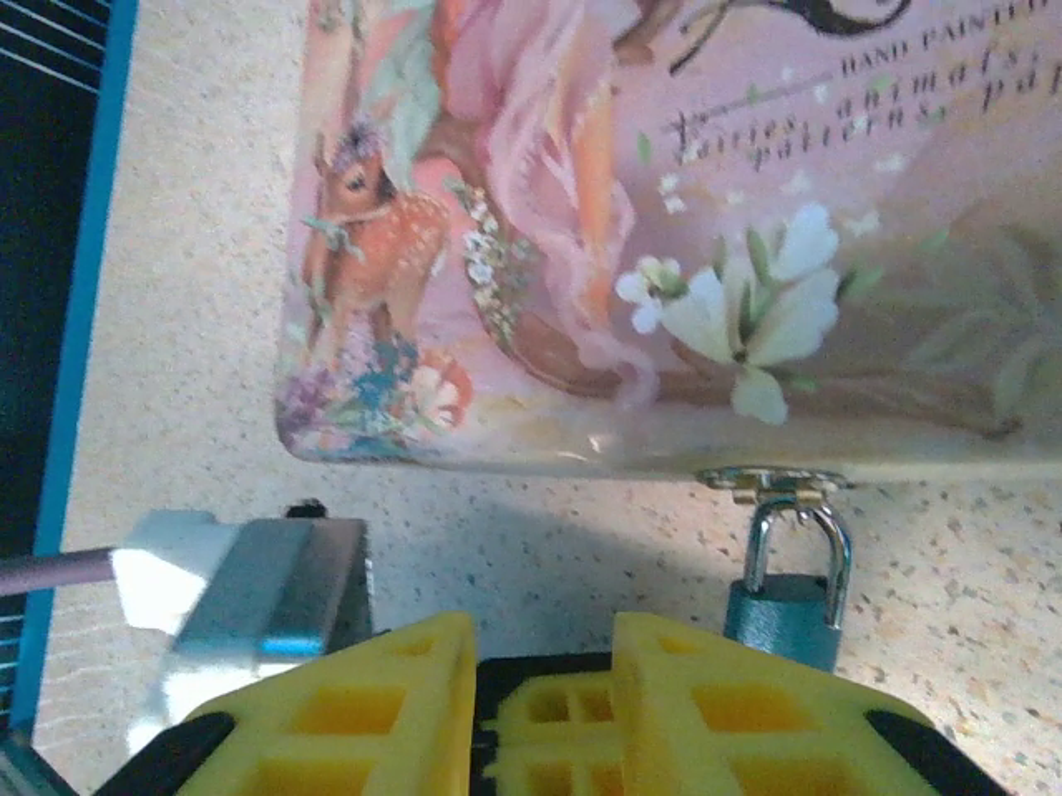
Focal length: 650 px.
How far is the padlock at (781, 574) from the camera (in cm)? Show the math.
Physical size ≈ 1.9 cm
Opposite edges: (745, 563), (844, 594)
Apparent size = sqrt((844 - 745)^2 + (594 - 563)^2) = 104 px
Depth = focal length * physical size / apparent size = 650 * 1.9 / 104 = 11.9 cm
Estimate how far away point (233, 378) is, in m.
0.345
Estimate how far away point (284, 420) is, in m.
0.164
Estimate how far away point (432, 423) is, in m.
0.135
